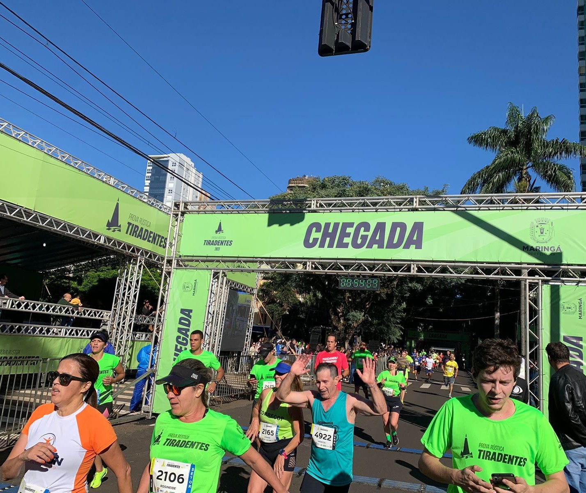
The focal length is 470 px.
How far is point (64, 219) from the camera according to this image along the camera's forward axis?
1399 cm

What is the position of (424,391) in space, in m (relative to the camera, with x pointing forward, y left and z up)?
(22.80, -6.38, -7.06)

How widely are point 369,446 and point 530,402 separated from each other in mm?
3592

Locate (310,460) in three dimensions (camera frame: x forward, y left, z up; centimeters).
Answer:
(460, -18, -210)

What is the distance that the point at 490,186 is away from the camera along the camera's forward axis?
2648 cm

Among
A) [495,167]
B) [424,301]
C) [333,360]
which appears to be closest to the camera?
[333,360]

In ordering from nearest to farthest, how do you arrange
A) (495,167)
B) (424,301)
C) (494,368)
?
(494,368) < (495,167) < (424,301)

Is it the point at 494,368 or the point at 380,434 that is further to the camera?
the point at 380,434

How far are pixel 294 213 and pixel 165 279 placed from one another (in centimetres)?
1891

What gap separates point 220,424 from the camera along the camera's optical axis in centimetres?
314

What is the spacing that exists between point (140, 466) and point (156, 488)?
5219 millimetres

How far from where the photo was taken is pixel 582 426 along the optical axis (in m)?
4.70

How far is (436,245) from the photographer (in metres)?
10.8

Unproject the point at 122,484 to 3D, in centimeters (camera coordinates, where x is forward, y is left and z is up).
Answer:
(303, 110, -154)

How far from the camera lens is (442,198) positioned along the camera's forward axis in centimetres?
1070

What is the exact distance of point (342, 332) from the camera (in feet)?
112

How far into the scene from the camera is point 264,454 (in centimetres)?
551

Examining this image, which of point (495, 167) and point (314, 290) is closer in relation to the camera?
point (495, 167)

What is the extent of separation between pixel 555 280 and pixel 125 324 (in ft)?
48.4

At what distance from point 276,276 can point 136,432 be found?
2908 cm

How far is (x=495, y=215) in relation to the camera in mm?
10445

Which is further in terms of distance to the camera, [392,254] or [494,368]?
[392,254]

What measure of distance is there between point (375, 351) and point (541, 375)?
1808 centimetres
